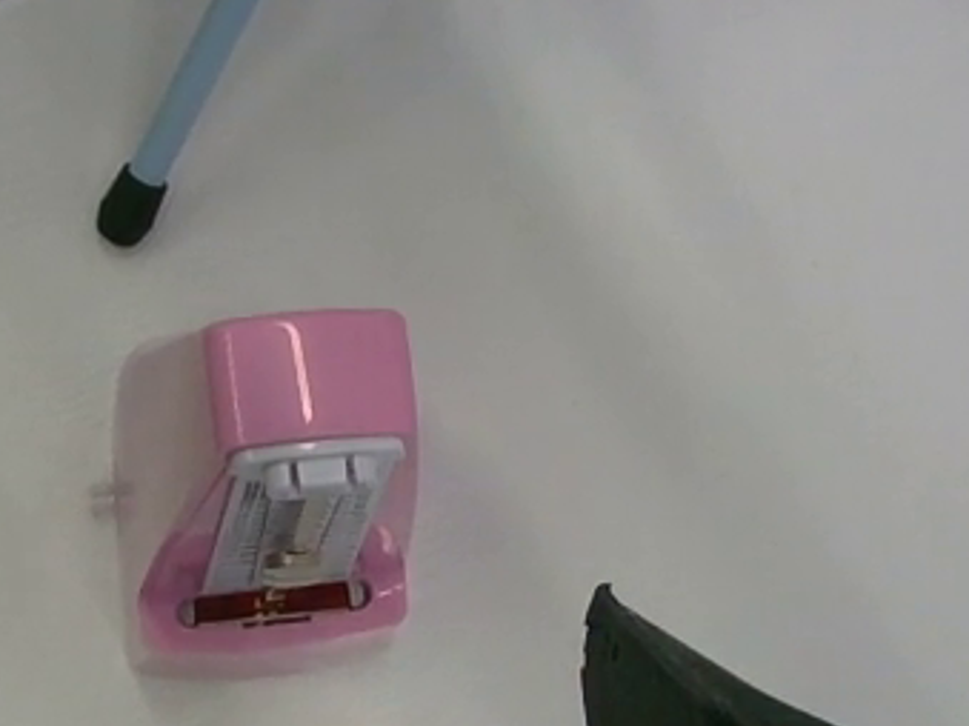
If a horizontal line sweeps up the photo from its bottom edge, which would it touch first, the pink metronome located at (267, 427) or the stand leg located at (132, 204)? The pink metronome
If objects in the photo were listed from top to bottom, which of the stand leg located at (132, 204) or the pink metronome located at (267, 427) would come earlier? The stand leg
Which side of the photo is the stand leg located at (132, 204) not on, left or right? Right
